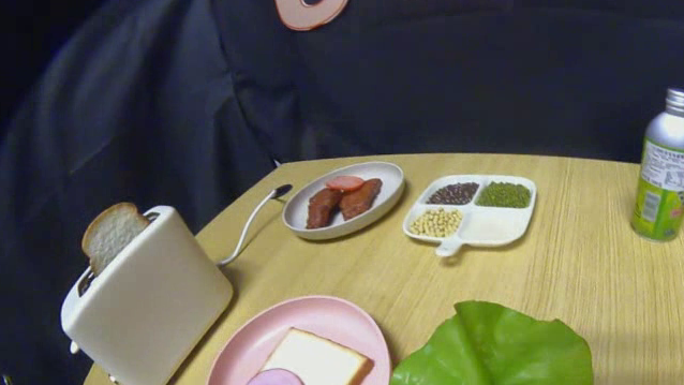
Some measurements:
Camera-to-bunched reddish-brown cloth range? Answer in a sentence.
I'd need a view that shows the bunched reddish-brown cloth, and this one doesn't.

Find the distance between the broad green lettuce leaf and the camera. Answer in a sentence.
The depth is 12.0 cm.

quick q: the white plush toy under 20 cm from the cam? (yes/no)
I can't answer that: there isn't a white plush toy in the photo.

